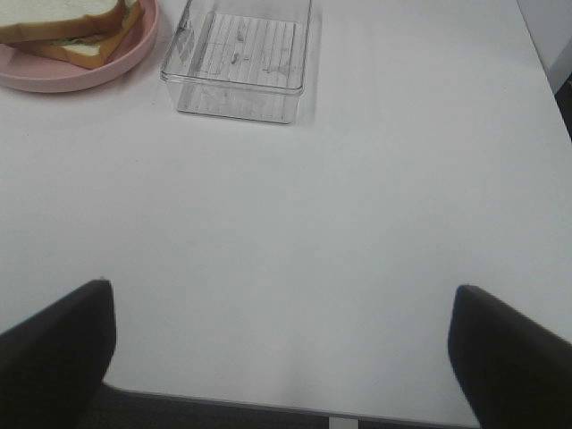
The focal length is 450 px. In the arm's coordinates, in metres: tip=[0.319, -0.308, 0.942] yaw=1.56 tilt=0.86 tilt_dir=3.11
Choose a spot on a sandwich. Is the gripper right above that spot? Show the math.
Sandwich: at (80, 33)
Spot straight below the gripper: (272, 392)
Offset right in the image ≈ -0.191 m
Offset up in the image ≈ 0.329 m
Image right, in the arm's axes = (cos(yaw), sin(yaw)) = (cos(1.56), sin(1.56)) = (0.011, 1.000)
Image up, in the arm's axes = (-sin(yaw), cos(yaw)) = (-1.000, 0.011)
Move = offset right × image right + offset up × image up = -0.191 × (0.011, 1.000) + 0.329 × (-1.000, 0.011) = (-0.331, -0.187) m
New position = tip + move = (0.319, -0.308) + (-0.331, -0.187) = (-0.012, -0.495) m
Distance to move = √((-0.331)² + (-0.187)²) = 0.380 m
Lined up (within 0.02 m)? 0.380 ≥ 0.02, so no
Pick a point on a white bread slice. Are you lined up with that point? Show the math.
White bread slice: at (27, 20)
Spot straight below the gripper: (272, 392)
Offset right in the image ≈ -0.236 m
Offset up in the image ≈ 0.327 m
Image right, in the arm's axes = (cos(yaw), sin(yaw)) = (cos(1.56), sin(1.56)) = (0.011, 1.000)
Image up, in the arm's axes = (-sin(yaw), cos(yaw)) = (-1.000, 0.011)
Move = offset right × image right + offset up × image up = -0.236 × (0.011, 1.000) + 0.327 × (-1.000, 0.011) = (-0.330, -0.232) m
New position = tip + move = (0.319, -0.308) + (-0.330, -0.232) = (-0.011, -0.540) m
Distance to move = √((-0.330)² + (-0.232)²) = 0.403 m
Lined up (within 0.02 m)? 0.403 ≥ 0.02, so no
